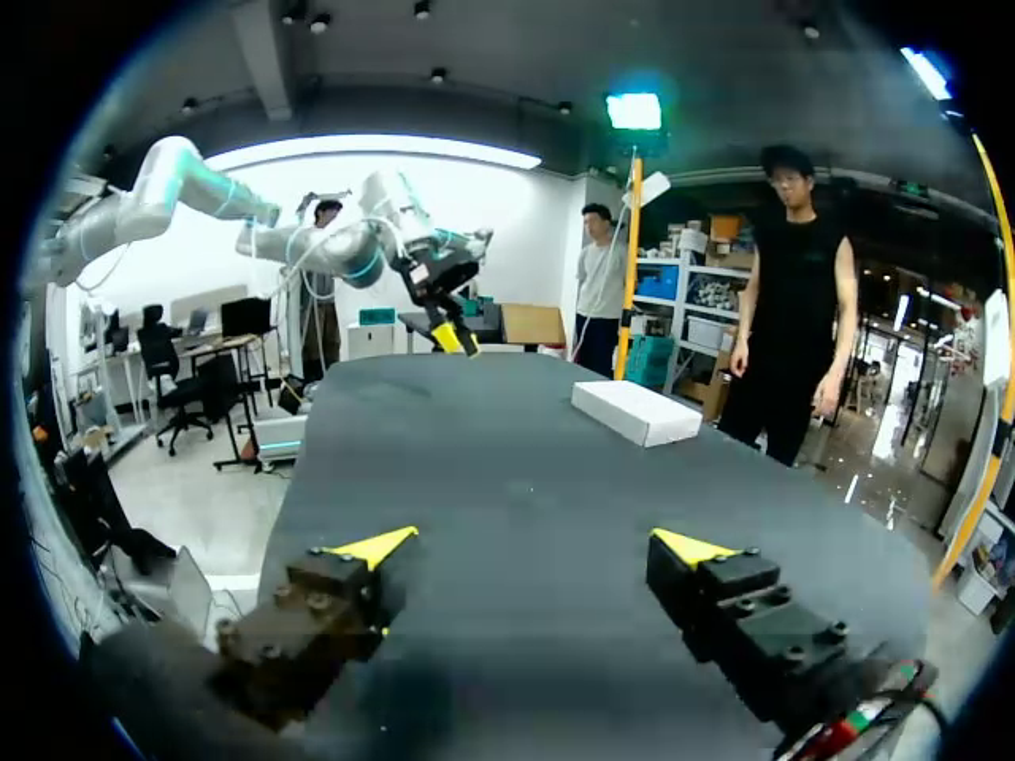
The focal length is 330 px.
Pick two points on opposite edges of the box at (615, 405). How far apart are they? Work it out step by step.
Physical size ≈ 22.9 cm
Edges: (573, 388), (691, 437)
Size in pixels = √((691 - 573)² + (437 - 388)²) = 128 px
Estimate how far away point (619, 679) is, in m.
0.150
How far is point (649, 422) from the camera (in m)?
0.473
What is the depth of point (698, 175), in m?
2.540
